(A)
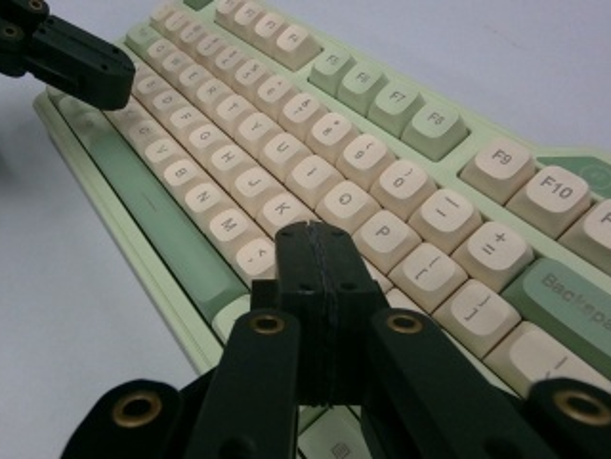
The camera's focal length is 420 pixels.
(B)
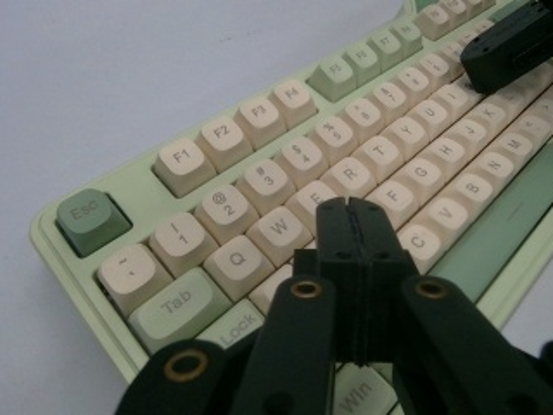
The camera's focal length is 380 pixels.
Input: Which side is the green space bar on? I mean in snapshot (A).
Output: left
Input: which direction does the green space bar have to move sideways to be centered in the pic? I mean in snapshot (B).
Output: left
